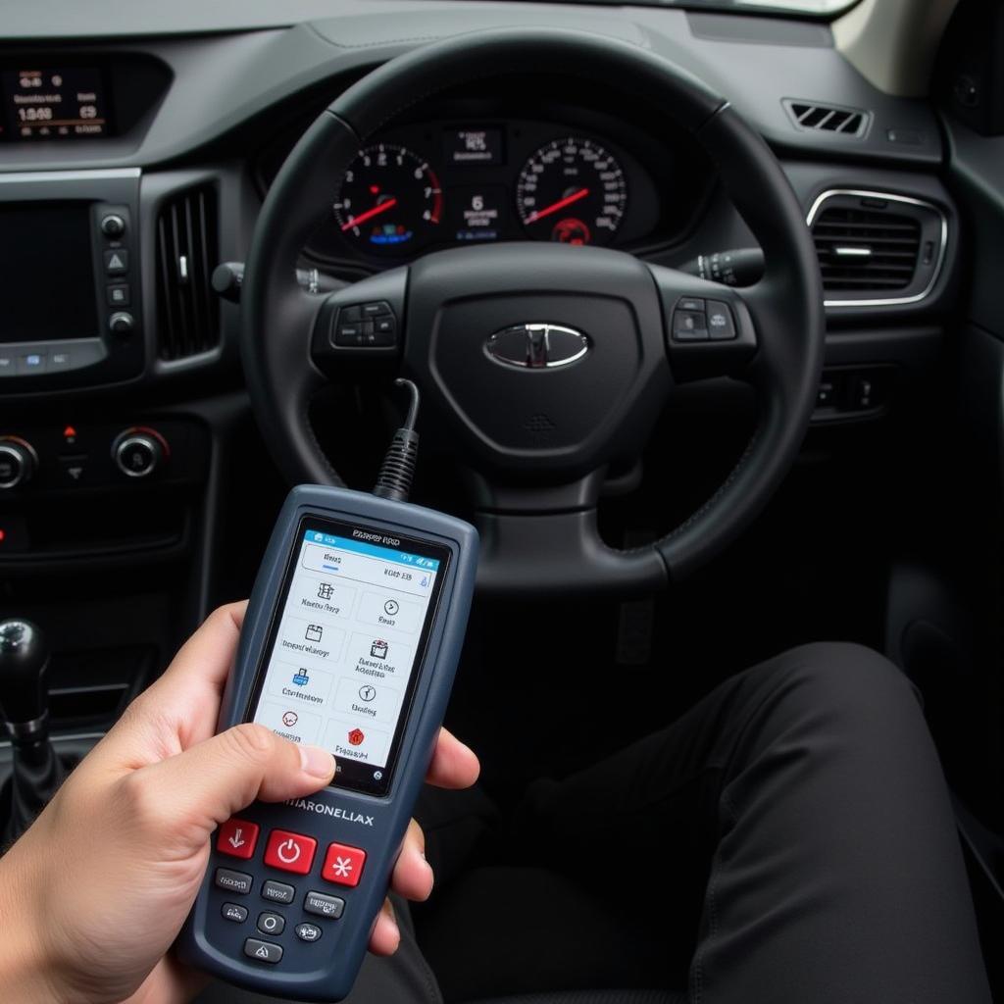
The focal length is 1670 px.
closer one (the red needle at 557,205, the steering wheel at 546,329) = the steering wheel
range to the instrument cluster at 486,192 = 122 cm
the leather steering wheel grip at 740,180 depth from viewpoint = 100 cm
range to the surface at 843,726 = 94 cm
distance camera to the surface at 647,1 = 126 cm
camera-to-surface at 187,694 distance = 83 cm
